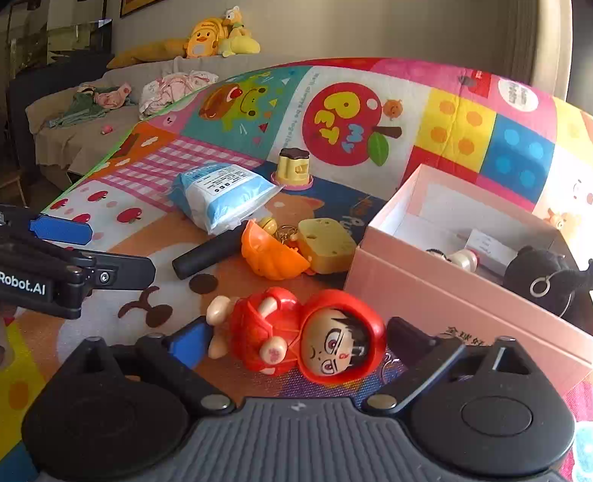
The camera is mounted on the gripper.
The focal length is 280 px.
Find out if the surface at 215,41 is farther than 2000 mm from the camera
no
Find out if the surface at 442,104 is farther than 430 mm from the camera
no
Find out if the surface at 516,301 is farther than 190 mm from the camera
no
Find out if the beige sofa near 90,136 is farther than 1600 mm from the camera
no
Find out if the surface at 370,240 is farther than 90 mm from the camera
yes
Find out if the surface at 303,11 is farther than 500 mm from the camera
yes
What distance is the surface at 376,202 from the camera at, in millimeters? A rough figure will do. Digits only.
352
